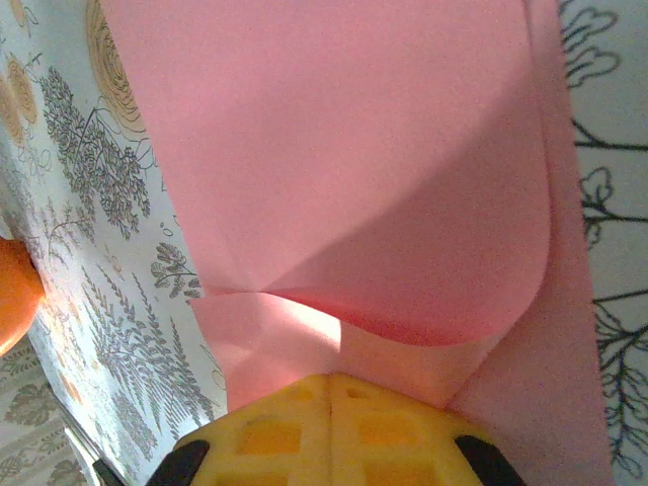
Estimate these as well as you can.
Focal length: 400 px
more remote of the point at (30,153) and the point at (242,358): The point at (30,153)
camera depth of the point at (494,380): 63 mm
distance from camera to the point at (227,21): 75 mm
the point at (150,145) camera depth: 113 mm
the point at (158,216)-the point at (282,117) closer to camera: The point at (282,117)
